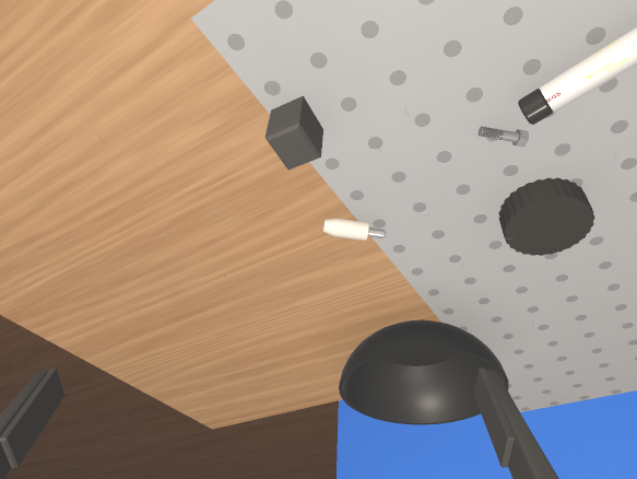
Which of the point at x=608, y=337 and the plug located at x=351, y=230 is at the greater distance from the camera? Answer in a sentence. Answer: In this photo, of the point at x=608, y=337 and the plug located at x=351, y=230, the more distant one is the point at x=608, y=337.
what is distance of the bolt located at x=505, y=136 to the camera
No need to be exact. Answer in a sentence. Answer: The depth of the bolt located at x=505, y=136 is 9 inches.
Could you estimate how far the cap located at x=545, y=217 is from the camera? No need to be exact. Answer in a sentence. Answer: By my estimate, the cap located at x=545, y=217 is 10 inches from the camera.
